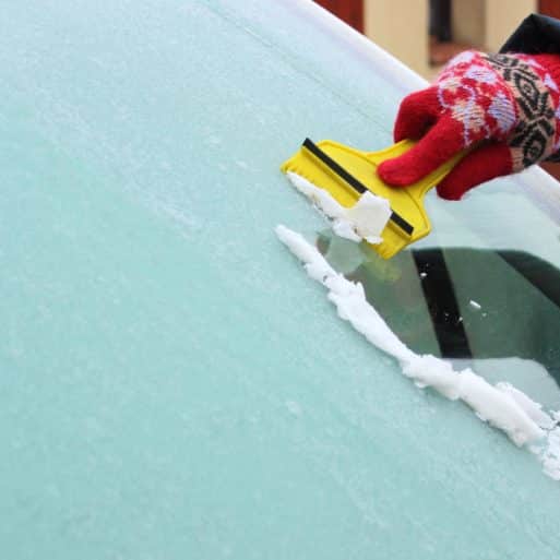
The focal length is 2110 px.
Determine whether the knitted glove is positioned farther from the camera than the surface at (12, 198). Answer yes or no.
yes

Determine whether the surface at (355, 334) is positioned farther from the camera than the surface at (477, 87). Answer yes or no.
no

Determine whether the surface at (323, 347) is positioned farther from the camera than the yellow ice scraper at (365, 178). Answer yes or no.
no

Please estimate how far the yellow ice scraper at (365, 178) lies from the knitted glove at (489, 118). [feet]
That's roughly 0.4 feet.

